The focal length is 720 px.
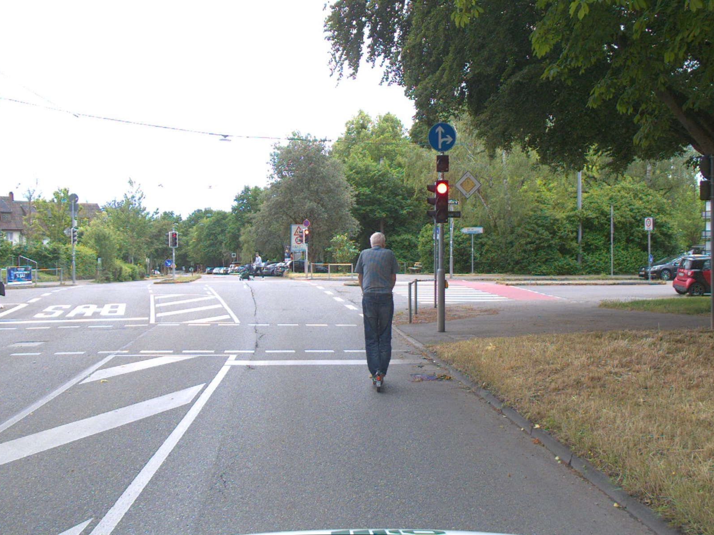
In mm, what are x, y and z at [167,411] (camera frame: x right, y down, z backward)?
(-2006, 1448, -7591)

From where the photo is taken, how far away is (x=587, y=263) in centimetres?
4625

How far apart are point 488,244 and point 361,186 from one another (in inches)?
801

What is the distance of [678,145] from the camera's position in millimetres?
20865

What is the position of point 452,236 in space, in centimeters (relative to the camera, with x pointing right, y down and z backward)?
(561, -174, -4257)

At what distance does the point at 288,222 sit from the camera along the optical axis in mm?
59476

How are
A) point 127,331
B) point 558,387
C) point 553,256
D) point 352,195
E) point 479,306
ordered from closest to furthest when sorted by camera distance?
point 558,387, point 127,331, point 479,306, point 553,256, point 352,195

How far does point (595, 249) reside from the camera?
46.9 meters

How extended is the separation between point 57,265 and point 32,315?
32.2 m

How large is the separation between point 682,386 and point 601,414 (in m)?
1.04

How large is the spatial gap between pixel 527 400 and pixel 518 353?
2446 millimetres

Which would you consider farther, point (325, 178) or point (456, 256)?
point (325, 178)

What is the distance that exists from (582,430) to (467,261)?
4236cm

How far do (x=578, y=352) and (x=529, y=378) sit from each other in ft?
4.46

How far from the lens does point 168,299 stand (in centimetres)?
2539

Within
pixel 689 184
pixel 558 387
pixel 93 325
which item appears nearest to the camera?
pixel 558 387

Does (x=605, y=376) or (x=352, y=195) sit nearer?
(x=605, y=376)

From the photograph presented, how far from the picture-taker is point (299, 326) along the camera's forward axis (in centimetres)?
1715

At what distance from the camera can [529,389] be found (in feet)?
25.6

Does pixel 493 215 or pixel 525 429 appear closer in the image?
pixel 525 429

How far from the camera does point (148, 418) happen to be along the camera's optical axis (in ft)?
23.6

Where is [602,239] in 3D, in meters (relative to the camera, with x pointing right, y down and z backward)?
(15.81, -1.75, -46.60)

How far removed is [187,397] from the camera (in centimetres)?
828
